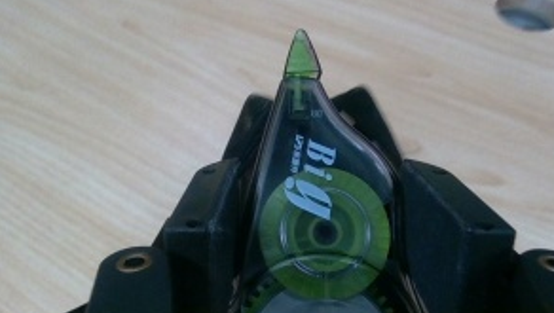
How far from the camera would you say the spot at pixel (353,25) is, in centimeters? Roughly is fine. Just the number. 33
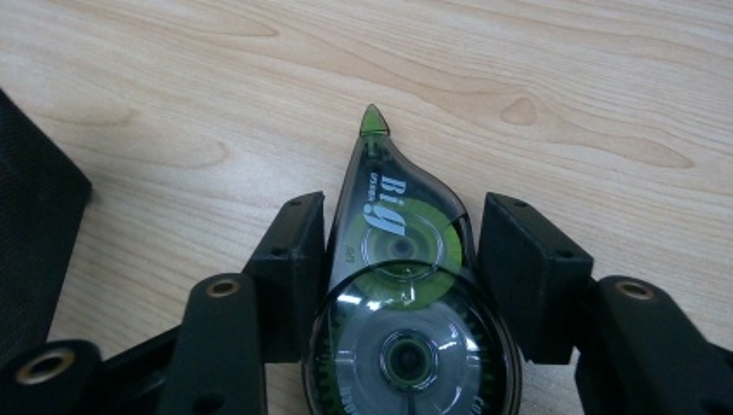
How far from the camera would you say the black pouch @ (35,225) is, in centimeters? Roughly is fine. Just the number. 9
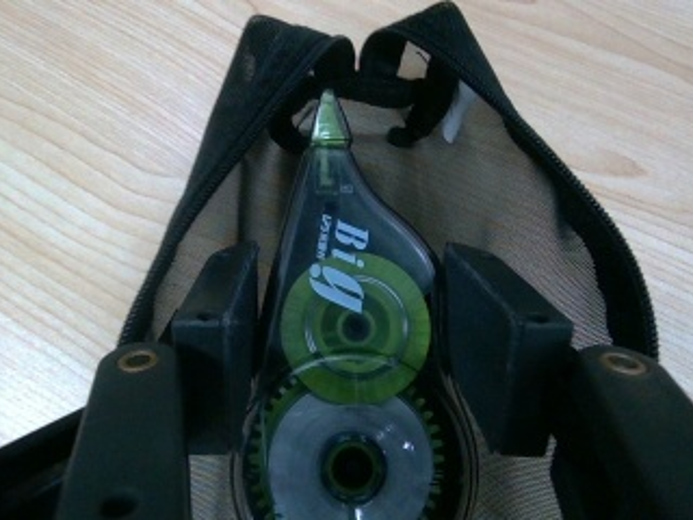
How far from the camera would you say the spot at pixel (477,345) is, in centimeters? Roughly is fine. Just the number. 8
